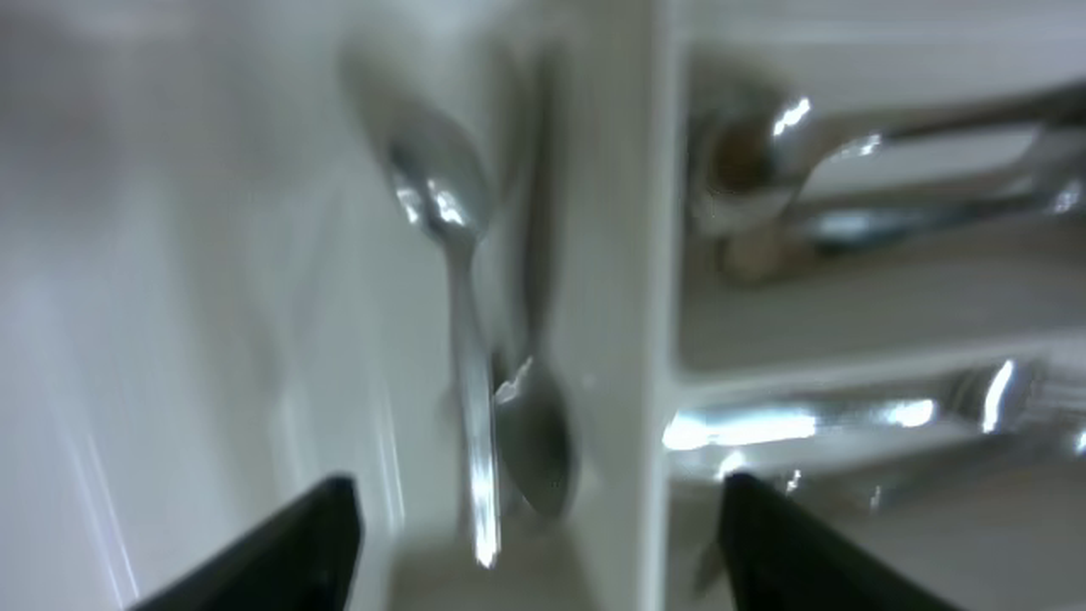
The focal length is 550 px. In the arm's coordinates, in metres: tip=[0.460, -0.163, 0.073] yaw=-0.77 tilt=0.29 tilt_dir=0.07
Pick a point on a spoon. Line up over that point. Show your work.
Spoon: at (435, 168)
Going straight down, the gripper lands at: (492, 356)
Offset right in the image ≈ -0.016 m
Offset up in the image ≈ 0.055 m
Image right, in the arm's axes = (cos(yaw), sin(yaw)) = (cos(-0.77), sin(-0.77)) = (0.718, -0.696)
Image up, in the arm's axes = (-sin(yaw), cos(yaw)) = (0.696, 0.718)
Move = offset right × image right + offset up × image up = -0.016 × (0.718, -0.696) + 0.055 × (0.696, 0.718) = (0.027, 0.051) m
Target = tip + move = (0.460, -0.163) + (0.027, 0.051) = (0.487, -0.112) m
Distance to move = √(0.027² + 0.051²) = 0.058 m
Lined up before the move (within 0.02 m)? 0.058 ≥ 0.02, so no
